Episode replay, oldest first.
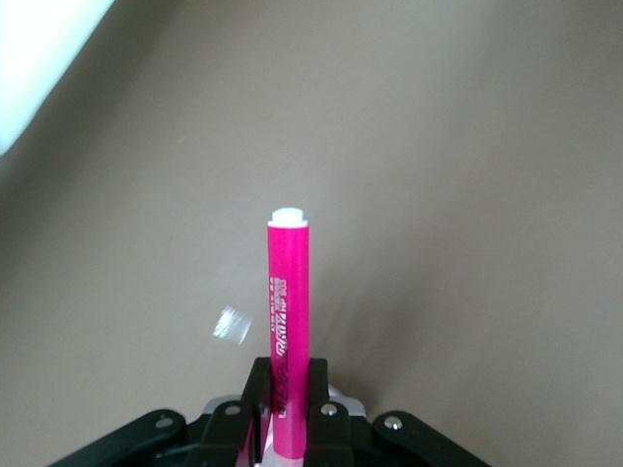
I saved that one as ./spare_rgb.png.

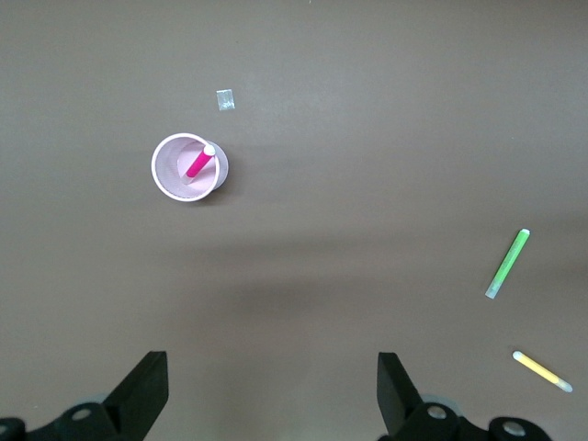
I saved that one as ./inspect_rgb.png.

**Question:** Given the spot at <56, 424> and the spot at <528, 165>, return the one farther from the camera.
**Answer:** The spot at <528, 165> sits farther back.

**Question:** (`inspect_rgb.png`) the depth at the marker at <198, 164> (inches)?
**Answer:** About 20.0in.

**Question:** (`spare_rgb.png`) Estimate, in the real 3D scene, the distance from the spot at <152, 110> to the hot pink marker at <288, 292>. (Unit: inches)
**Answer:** They're about 12.9in apart.

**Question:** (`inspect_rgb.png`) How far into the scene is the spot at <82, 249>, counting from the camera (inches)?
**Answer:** Approximately 23.1in.

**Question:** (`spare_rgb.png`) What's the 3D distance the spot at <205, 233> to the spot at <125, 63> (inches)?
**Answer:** Roughly 7.7in.

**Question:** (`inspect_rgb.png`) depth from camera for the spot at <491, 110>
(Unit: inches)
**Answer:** Maybe 22.3in.

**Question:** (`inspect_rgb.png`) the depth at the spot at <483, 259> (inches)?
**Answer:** Its depth is about 24.1in.

